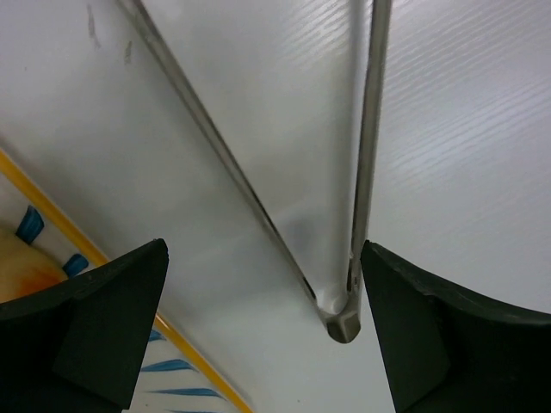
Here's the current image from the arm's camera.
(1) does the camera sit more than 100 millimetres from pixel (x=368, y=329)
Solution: yes
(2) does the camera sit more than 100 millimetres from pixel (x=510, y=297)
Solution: yes
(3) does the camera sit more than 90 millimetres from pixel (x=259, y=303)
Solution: yes
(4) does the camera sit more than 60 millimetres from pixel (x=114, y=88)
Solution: yes
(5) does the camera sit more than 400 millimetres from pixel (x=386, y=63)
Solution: no
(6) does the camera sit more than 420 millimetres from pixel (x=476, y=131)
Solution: no
